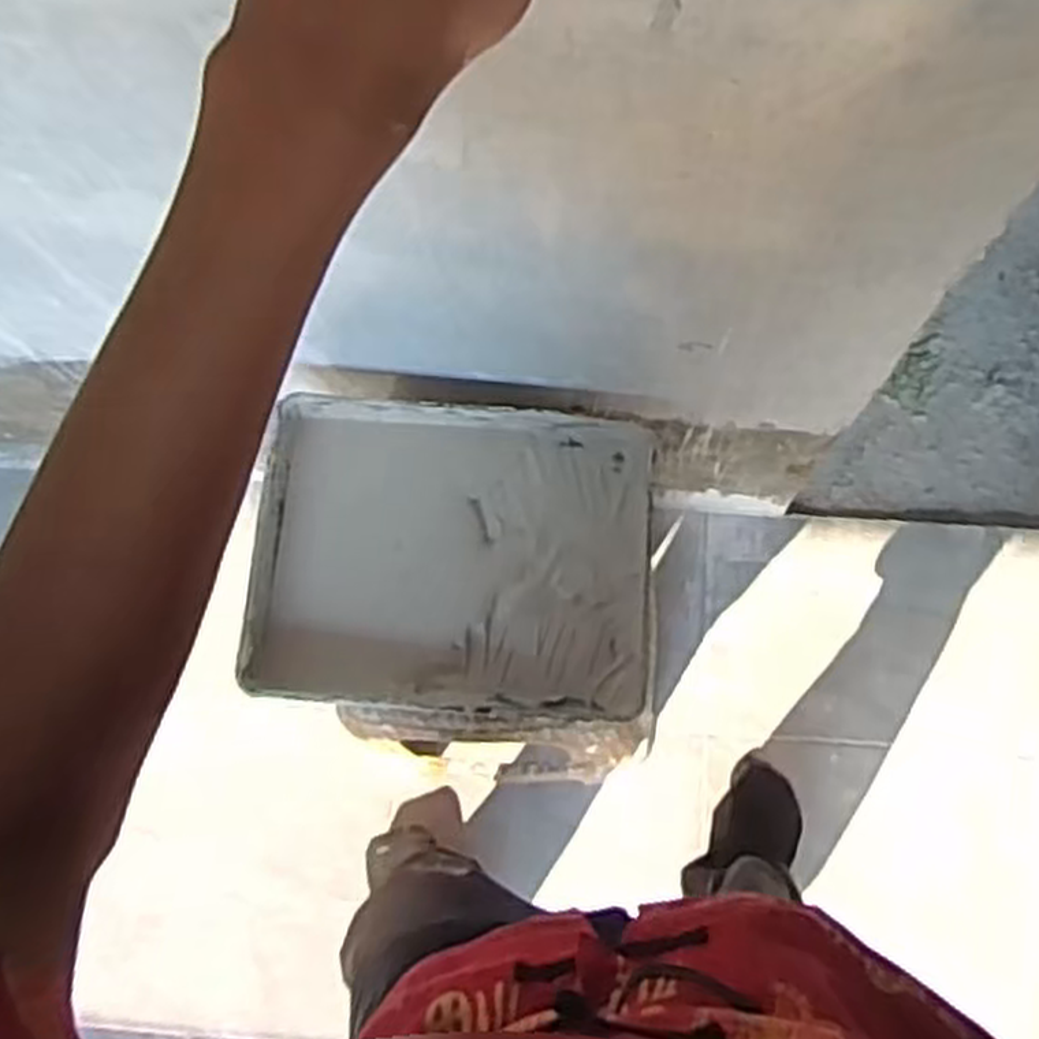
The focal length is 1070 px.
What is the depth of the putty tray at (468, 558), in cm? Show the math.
Edges: (251, 560), (650, 560)
Actual size ≈ 36.7 cm
Apparent size = 650 − 251 = 399 px
Distance = focal length × actual size / apparent size = 1070 × 36.7 / 399 = 98.4 cm
